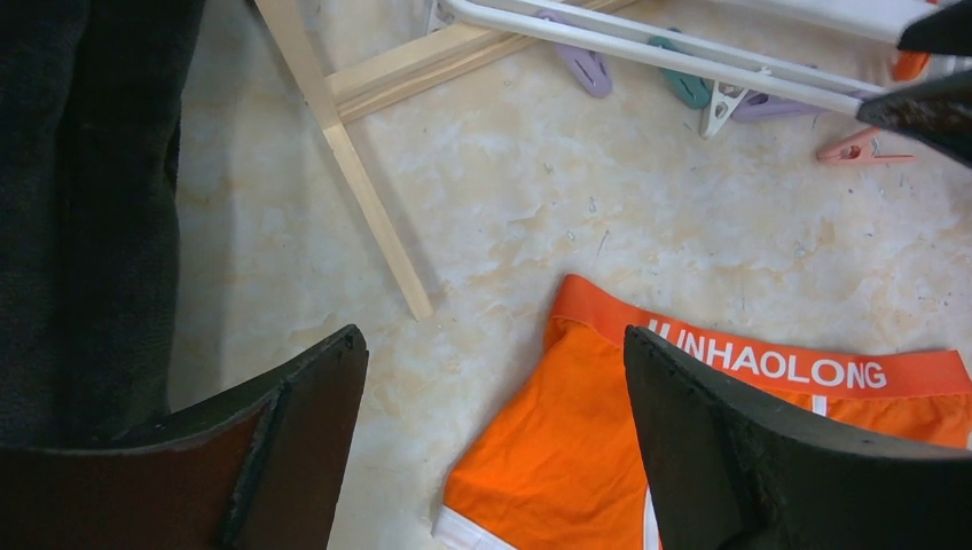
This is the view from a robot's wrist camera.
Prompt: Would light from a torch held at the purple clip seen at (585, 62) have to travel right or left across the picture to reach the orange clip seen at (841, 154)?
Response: right

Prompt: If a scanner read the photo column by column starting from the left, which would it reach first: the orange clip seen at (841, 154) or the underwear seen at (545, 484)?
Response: the underwear

